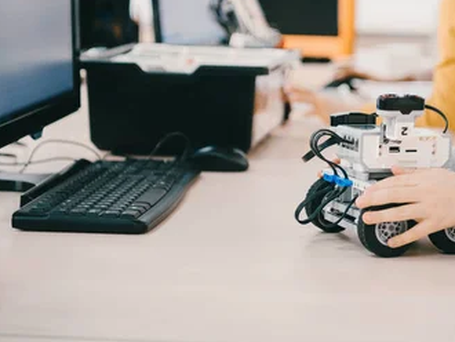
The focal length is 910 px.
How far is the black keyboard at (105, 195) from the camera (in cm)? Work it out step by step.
Opposite edges: (21, 196), (185, 195)
Real size ≈ 22.0 cm
Apparent size = sqrt((185 - 21)^2 + (196 - 195)^2) = 164 px
Depth = focal length * real size / apparent size = 910 * 22.0 / 164 = 122.1 cm
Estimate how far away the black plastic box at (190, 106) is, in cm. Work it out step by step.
Opposite edges: (82, 68), (298, 63)
Real size ≈ 37.7 cm
Apparent size = sqrt((298 - 82)^2 + (68 - 63)^2) = 216 px
Depth = focal length * real size / apparent size = 910 * 37.7 / 216 = 158.8 cm
